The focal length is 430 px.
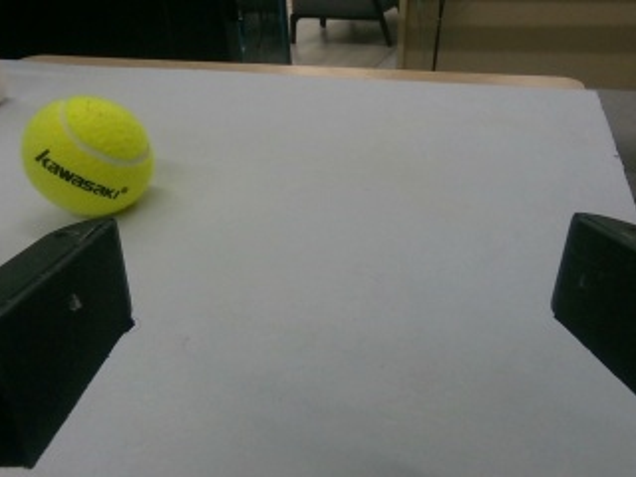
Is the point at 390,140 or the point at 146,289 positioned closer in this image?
the point at 146,289

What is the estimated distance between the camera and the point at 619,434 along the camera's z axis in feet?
0.433

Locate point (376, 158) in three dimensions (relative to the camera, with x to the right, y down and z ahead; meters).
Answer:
(0.039, -0.053, 0.288)

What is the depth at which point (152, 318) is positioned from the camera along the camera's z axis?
18.5cm

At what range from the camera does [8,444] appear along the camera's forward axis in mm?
59

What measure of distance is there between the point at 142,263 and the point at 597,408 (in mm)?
199

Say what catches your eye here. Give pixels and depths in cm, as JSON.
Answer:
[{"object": "ball", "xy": [88, 156], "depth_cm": 21.7}]

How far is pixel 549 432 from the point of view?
13.4cm

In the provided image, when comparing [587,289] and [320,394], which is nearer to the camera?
[587,289]

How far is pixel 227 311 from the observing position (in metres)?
0.186

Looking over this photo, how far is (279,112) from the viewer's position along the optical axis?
37.1cm

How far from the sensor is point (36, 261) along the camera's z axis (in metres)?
0.069

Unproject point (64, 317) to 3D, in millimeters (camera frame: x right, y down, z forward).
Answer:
(-41, 13, 69)

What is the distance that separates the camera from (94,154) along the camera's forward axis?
0.715 feet

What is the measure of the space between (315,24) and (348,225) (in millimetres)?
3648

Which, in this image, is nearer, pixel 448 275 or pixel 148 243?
pixel 448 275

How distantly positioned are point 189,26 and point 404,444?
1.591 m

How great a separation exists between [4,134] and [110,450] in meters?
0.356
